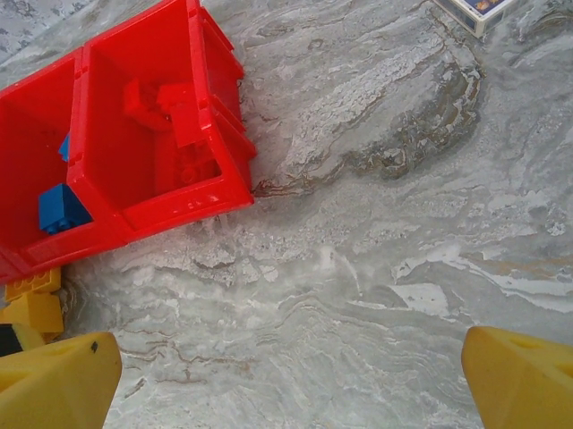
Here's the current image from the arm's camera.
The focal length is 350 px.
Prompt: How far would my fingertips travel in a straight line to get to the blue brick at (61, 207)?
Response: 32.0 cm

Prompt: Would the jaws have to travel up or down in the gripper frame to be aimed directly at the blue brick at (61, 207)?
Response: down

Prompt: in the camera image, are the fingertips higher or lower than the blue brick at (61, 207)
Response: lower

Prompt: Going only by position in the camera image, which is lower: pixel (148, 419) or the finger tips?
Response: pixel (148, 419)

